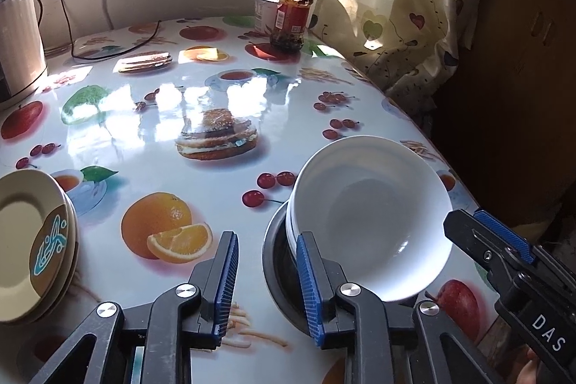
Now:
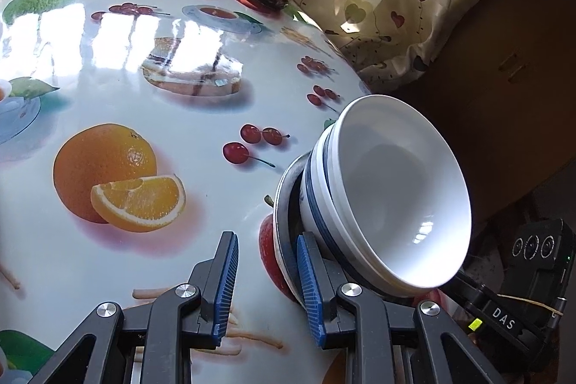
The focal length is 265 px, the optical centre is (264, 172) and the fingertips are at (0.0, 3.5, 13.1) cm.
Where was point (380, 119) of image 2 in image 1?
[360, 155]
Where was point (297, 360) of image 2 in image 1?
[300, 358]
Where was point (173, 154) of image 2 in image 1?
[203, 208]
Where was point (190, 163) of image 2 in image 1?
[217, 212]
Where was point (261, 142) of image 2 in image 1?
[275, 186]
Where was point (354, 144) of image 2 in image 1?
[331, 184]
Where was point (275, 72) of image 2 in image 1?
[291, 118]
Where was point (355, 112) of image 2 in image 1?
[328, 156]
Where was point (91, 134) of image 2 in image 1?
[144, 202]
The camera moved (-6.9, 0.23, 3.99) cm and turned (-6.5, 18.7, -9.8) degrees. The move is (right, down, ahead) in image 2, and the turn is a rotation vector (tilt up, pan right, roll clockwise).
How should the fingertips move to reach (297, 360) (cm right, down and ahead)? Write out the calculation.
Same point in image 1: (300, 358)
Lens distortion: noticeable, but triangulation still works here
With the camera's turn undone = (300, 358) rotated by (6.5, -18.7, 9.8) degrees = (185, 317)
Parallax in x = 185 - 297 = -112 px
Pixels from centre = 185 - 264 = -79 px
Depth = (focal length · move right - pixels from centre · move ahead) / parallax = (265 · (-6.9) - (-79) · 3.99) / (-112) = (-1828.5 - (-315.21)) / (-112) = -1513.29 / (-112) = 13.5 cm
Right of the camera ≈ 2.1 cm
Down from the camera ≈ 11.8 cm
Offset = (right, down, depth) - fingertips = (2.1, 11.8, 13.5) - (0.0, 3.5, 13.1) = (2.1, 8.3, 0.4) cm
Would closing now pinch that exact spot? no
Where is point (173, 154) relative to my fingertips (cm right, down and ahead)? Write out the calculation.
Same point in image 1: (203, 208)
Lens distortion: small
With the camera's turn undone = (203, 208) rotated by (6.5, -18.7, 9.8) degrees = (98, 160)
Parallax in x = 98 - 173 = -75 px
Pixels from centre = 98 - 264 = -166 px
Depth = (focal length · move right - pixels from centre · move ahead) / parallax = (265 · (-6.9) - (-166) · 3.99) / (-75) = (-1828.5 - (-662.34)) / (-75) = -1166.16 / (-75) = 15.5 cm
Right of the camera ≈ -5.7 cm
Down from the camera ≈ -1.1 cm
Offset = (right, down, depth) - fingertips = (-5.7, -1.1, 15.5) - (0.0, 3.5, 13.1) = (-5.7, -4.6, 2.4) cm
Would closing now pinch that exact spot? no
